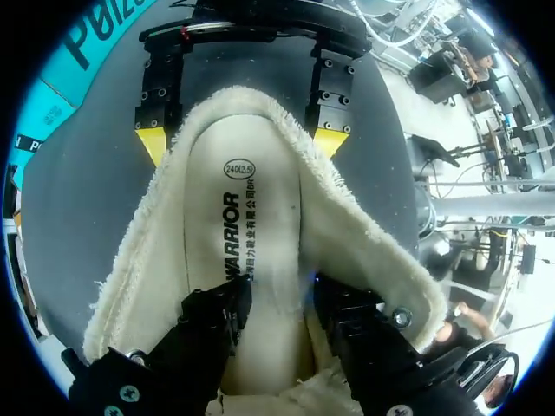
Operator: Given the spot at (x=231, y=295) and the spot at (x=309, y=221), return the one closer to the camera. Use a full sentence.
Robot: Comparing the spot at (x=231, y=295) with the spot at (x=309, y=221), the nearer to the camera is the spot at (x=231, y=295).
Operator: Given the spot at (x=217, y=86) and the spot at (x=406, y=219), return the one closer to the camera. Use a full sentence.
Robot: Comparing the spot at (x=217, y=86) with the spot at (x=406, y=219), the nearer to the camera is the spot at (x=217, y=86).
Operator: Given the spot at (x=261, y=269) and the spot at (x=356, y=69), return the one closer to the camera. Use a full sentence.
Robot: Comparing the spot at (x=261, y=269) with the spot at (x=356, y=69), the nearer to the camera is the spot at (x=261, y=269).
